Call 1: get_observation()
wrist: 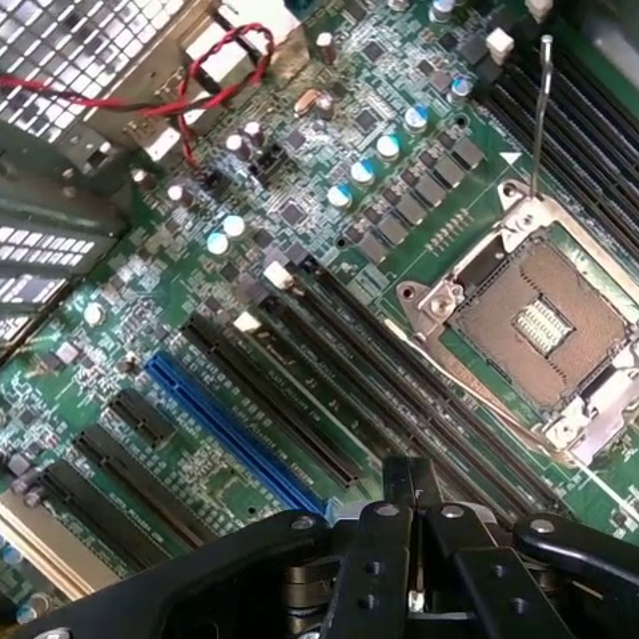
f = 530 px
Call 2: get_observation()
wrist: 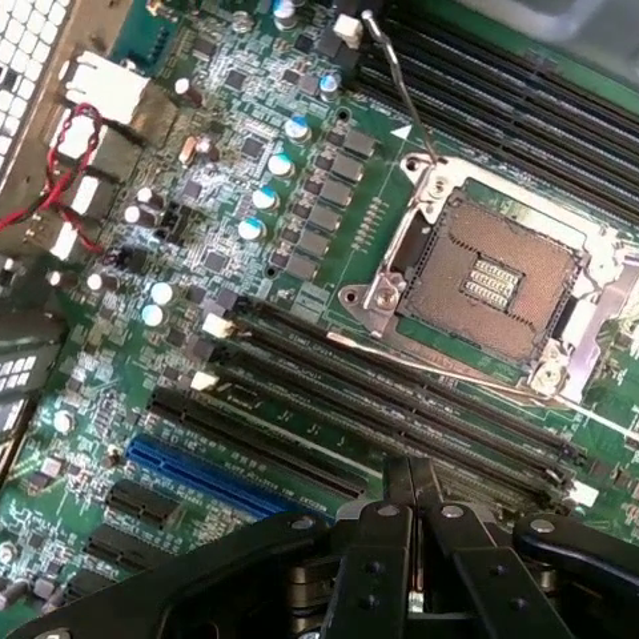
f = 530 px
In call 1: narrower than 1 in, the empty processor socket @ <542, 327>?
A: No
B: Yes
A
